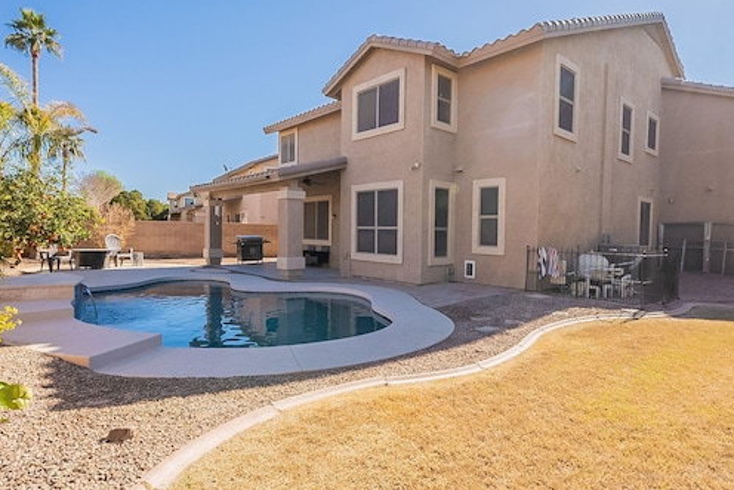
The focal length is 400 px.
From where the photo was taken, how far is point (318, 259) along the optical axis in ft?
60.7

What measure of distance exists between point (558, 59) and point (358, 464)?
470 inches

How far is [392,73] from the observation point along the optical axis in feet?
41.9

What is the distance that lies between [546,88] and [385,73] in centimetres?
509

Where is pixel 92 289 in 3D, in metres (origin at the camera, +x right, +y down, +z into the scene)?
(-7.66, 1.25, 12.08)

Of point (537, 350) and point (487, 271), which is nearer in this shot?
point (537, 350)

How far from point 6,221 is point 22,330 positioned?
7317mm

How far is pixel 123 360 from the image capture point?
19.4 ft

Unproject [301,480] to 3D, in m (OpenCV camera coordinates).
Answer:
(-0.45, 1.68, 2.93)

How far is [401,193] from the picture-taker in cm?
1249

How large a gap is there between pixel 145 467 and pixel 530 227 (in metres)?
10.2

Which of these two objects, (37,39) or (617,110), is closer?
(617,110)

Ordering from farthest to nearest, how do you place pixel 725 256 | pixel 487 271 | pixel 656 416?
pixel 725 256 > pixel 487 271 > pixel 656 416

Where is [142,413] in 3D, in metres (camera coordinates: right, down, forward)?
(-2.18, 1.66, 4.16)

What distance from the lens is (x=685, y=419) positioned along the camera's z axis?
367 centimetres

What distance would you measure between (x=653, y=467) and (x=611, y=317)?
6051mm

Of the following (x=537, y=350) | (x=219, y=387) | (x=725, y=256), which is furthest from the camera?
(x=725, y=256)

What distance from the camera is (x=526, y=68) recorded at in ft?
36.3

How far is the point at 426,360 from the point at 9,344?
6.06 metres

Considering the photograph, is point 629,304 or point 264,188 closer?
point 629,304

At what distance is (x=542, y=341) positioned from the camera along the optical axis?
6.45 metres

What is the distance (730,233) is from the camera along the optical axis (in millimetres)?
15342

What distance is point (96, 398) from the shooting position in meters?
4.59
